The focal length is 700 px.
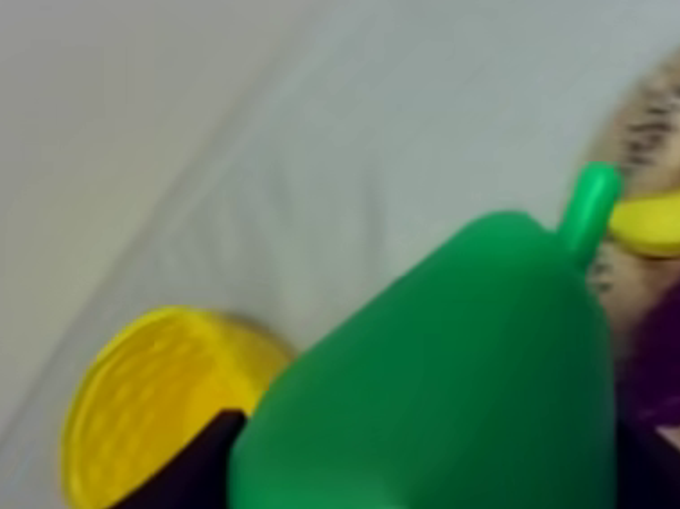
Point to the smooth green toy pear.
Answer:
(440, 336)

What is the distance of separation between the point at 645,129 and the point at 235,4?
11.60 inches

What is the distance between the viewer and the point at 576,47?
0.411 metres

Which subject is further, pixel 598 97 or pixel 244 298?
pixel 244 298

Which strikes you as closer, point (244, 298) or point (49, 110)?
point (49, 110)

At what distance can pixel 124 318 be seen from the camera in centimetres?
58.9

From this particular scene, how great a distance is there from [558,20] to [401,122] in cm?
12.8

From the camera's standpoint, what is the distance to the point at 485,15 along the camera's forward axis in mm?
445

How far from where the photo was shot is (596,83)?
402mm

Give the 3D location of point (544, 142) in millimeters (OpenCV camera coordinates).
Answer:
(127, -71, 416)

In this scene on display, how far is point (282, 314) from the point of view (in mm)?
503

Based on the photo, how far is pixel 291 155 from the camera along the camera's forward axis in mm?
518

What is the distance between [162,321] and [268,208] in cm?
13.2

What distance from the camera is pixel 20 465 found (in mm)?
653

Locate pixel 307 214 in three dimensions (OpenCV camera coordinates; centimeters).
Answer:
(-2.3, -2.9, 50.3)

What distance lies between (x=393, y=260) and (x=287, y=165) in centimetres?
11.8

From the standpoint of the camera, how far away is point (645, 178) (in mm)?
370

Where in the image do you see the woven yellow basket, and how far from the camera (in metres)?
(142,409), 0.502 metres

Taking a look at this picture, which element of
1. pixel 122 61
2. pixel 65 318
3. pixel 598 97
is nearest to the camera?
pixel 598 97
